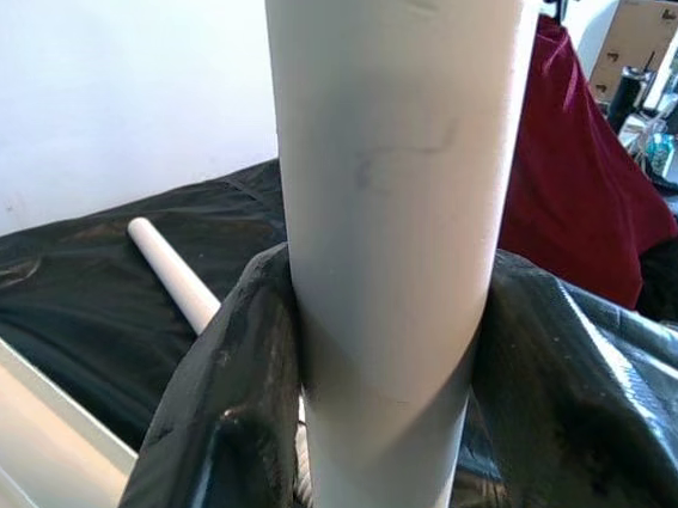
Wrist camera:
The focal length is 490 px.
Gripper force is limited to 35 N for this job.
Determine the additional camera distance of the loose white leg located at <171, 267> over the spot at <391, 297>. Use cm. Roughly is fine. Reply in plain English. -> by 47 cm
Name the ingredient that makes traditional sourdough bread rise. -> Sourdough starter
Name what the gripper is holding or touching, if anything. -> A white cylinder
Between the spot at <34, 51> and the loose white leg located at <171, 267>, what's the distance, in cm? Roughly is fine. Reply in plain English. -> They're about 32 cm apart.
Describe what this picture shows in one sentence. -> A large white cylinder stands upright between two dark gripper fingers, with another white cylinder lying on a black covering and a dark red cloth behind.
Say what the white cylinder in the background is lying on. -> A black sheet-like covering
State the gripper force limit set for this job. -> 35 N
